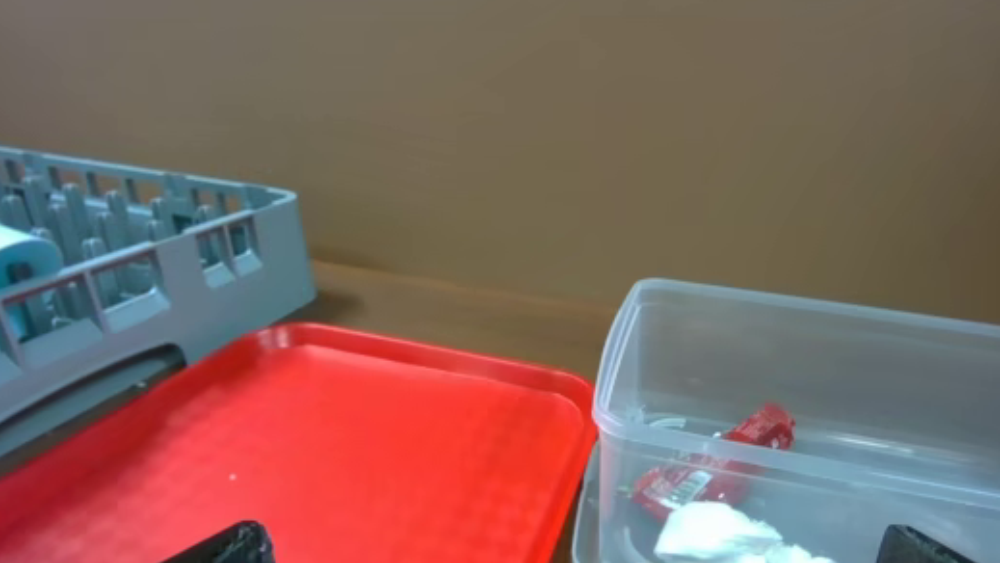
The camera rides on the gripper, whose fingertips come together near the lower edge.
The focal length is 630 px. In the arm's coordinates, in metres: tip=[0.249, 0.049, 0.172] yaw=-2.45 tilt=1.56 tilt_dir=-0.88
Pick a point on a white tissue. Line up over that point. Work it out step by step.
White tissue: at (719, 546)
Going straight down, the gripper lands: below the picture
Error right in the picture ≈ 0.079 m
Error up in the picture ≈ 0.152 m
Picture right, in the arm's axes = (cos(yaw), sin(yaw)) = (cos(-2.45), sin(-2.45)) = (-0.770, -0.638)
Picture up, in the arm's axes = (-sin(yaw), cos(yaw)) = (0.638, -0.770)
Move = error right × picture right + error up × picture up = 0.079 × (-0.770, -0.638) + 0.152 × (0.638, -0.770) = (0.036, -0.167) m
New position = tip + move = (0.249, 0.049) + (0.036, -0.167) = (0.285, -0.118) m
Length of the move = √(0.036² + (-0.167)²) = 0.171 m
Lined up before the move (within 0.02 m)? 0.171 ≥ 0.02, so no
